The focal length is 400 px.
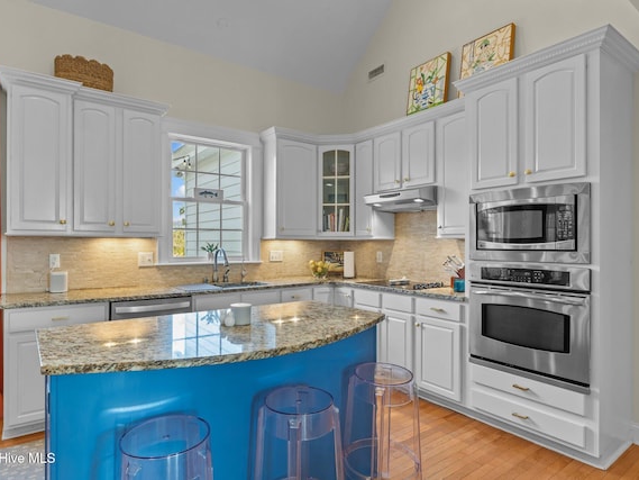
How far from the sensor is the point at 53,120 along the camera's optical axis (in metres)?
3.02

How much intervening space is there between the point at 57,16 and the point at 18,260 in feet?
6.89

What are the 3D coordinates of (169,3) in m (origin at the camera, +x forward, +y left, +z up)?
(3.73, 1.41, 2.21)

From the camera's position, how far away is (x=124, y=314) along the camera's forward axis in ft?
10.1

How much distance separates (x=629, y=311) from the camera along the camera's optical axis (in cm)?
276

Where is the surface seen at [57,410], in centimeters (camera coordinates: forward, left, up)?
(130, 86, -56)

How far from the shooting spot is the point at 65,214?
10.1 ft

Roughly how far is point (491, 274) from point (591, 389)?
0.90m

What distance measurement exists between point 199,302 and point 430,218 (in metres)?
2.40

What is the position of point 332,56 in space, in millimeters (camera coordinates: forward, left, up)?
(4898, -163, 2230)

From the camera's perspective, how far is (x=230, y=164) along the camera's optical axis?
176 inches

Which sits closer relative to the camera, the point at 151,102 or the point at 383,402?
the point at 383,402

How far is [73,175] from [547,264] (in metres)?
3.52

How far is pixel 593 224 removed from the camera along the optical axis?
8.06 ft

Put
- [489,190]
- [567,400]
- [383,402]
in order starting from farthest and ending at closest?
[489,190] → [567,400] → [383,402]

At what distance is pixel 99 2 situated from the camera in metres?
3.50

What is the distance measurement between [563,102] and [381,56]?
2695mm

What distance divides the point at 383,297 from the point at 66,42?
3601mm

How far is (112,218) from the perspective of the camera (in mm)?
3330

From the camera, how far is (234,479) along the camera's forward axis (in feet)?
5.24

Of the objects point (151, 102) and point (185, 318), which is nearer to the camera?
point (185, 318)

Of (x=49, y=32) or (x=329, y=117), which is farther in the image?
(x=329, y=117)

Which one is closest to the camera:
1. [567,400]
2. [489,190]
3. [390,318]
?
[567,400]
